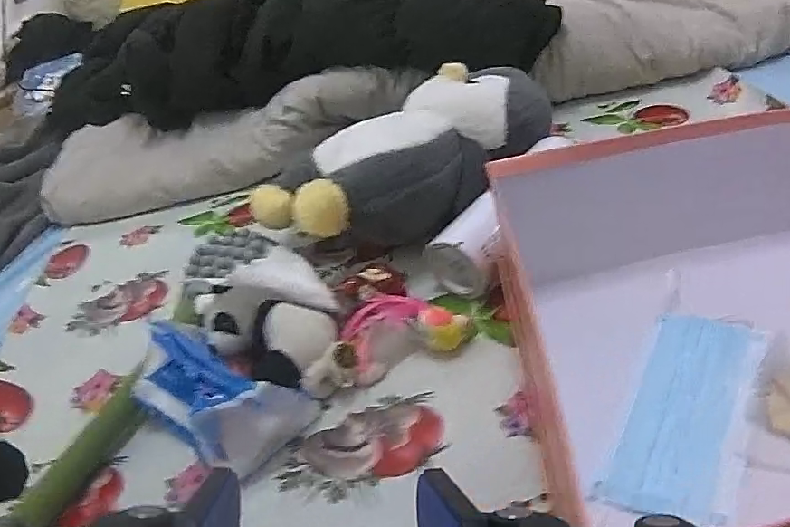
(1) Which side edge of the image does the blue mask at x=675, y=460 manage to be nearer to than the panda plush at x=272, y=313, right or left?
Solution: right
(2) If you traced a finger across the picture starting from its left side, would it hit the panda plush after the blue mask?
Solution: no
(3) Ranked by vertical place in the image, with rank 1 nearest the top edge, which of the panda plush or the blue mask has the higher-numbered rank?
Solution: the blue mask
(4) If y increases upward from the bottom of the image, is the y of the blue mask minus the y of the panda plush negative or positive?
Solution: negative
